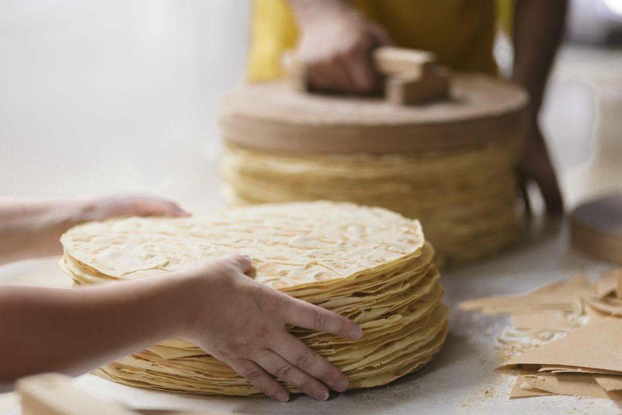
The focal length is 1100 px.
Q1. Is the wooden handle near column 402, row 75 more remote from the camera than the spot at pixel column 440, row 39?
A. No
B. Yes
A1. A

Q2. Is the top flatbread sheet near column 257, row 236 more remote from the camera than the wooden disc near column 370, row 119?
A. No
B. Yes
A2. A

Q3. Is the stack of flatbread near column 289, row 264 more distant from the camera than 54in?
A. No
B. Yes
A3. A

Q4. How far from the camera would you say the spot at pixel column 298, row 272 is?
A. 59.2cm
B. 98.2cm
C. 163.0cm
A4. B

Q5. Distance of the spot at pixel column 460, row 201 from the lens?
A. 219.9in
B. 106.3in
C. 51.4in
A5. C

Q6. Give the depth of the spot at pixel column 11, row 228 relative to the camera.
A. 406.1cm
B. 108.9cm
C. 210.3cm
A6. B

